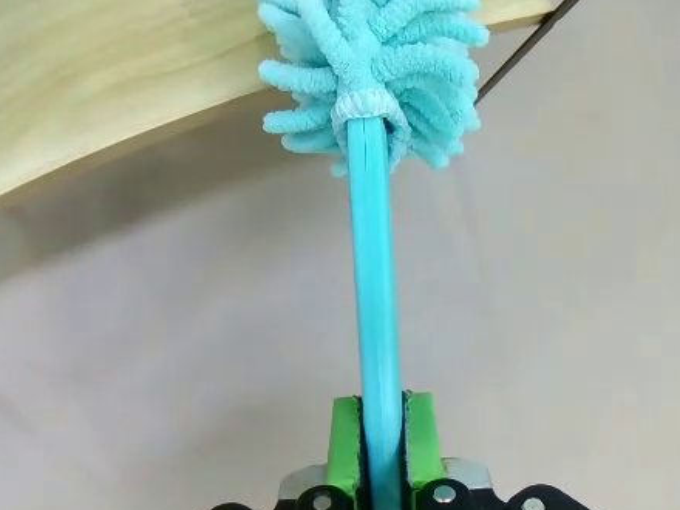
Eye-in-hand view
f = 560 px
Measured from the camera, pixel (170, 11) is 21 centimetres away.
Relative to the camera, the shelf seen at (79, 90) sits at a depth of 20 centimetres.
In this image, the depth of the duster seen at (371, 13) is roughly 13 centimetres.
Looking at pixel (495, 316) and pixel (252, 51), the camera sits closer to pixel (252, 51).
